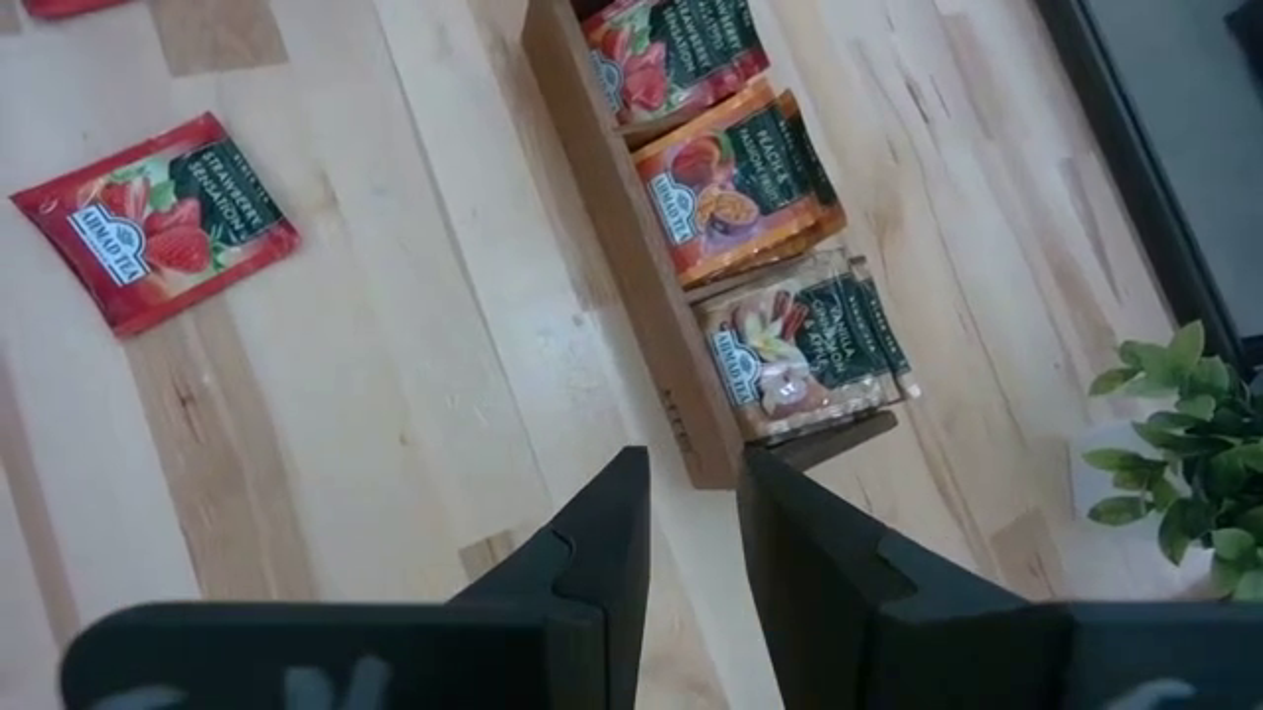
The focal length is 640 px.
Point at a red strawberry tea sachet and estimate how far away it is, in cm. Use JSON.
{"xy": [164, 223], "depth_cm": 24.8}
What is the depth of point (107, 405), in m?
0.235
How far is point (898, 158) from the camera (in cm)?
38.6
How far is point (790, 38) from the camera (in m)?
0.376
